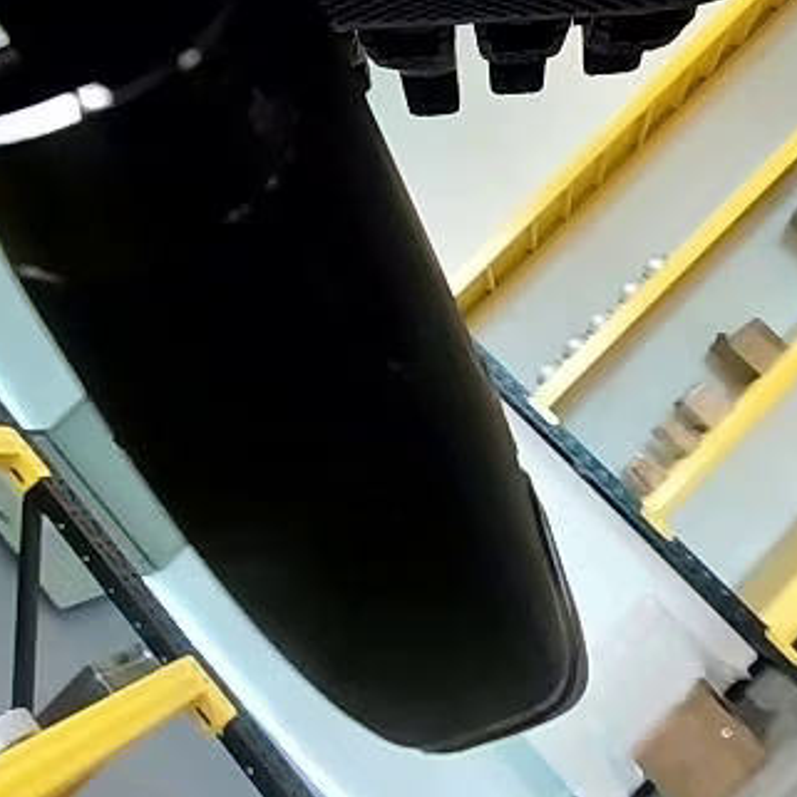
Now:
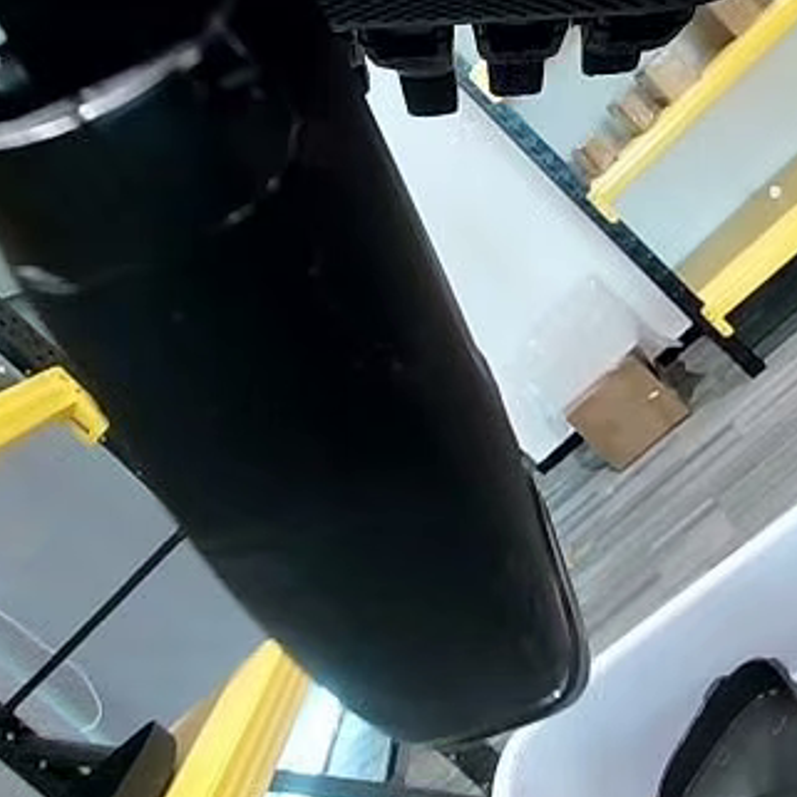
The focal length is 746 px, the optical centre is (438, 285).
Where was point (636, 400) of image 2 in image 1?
[709, 740]
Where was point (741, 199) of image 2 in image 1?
[789, 521]
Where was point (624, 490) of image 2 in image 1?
out of view
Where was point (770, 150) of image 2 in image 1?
out of view
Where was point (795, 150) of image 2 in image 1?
out of view
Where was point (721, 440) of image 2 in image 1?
out of view
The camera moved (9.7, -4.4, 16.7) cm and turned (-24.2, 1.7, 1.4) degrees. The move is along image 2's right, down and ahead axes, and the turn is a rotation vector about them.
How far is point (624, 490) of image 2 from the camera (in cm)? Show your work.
Same point in image 1: out of view, so can't triangulate
Depth by eye ≈ 164.8 cm
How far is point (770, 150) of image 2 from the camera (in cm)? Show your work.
Same point in image 1: out of view, so can't triangulate
Depth by eye ≈ 175.1 cm
